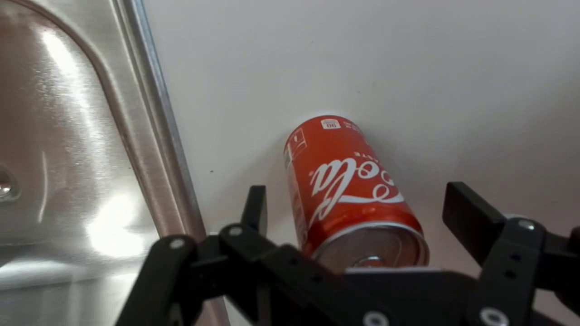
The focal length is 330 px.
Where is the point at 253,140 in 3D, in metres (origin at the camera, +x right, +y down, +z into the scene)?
(-0.026, -0.016, 0.224)

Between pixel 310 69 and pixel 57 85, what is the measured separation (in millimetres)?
147

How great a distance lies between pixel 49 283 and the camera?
368 millimetres

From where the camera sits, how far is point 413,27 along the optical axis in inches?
7.63

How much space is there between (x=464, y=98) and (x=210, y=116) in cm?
16.8

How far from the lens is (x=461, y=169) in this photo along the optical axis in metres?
0.258

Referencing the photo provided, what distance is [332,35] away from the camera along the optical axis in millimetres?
191

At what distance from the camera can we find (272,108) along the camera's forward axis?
0.212 metres

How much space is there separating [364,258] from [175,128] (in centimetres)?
14.1

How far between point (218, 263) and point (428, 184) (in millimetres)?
201

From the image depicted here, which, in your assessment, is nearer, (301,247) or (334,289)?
(334,289)

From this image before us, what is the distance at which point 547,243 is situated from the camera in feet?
0.365

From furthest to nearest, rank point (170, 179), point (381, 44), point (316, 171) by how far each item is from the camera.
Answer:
point (170, 179) > point (381, 44) > point (316, 171)

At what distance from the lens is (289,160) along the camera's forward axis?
0.205 m

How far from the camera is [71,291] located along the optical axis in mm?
366

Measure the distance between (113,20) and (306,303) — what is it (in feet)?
0.565

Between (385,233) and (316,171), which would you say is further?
(316,171)

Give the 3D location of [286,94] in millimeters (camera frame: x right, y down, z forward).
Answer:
(-3, -44, 208)

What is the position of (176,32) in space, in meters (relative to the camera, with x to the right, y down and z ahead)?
(-0.063, -0.072, 0.181)

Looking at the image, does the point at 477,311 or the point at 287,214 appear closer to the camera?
the point at 477,311

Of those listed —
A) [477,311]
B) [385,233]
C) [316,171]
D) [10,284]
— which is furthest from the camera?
[10,284]

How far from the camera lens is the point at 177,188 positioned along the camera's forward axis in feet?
0.770

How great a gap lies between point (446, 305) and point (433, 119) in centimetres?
17.2
